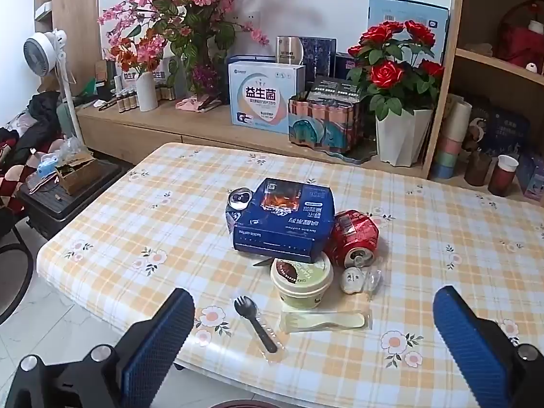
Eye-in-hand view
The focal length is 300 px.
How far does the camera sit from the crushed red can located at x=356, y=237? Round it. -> Approximately 50 cm.
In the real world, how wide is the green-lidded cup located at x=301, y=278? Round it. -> Looks like 8 cm.
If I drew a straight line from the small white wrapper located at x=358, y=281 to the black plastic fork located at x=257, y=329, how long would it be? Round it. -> Around 18 cm, point to point.
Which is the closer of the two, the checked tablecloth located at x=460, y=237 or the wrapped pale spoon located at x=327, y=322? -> That's the wrapped pale spoon.
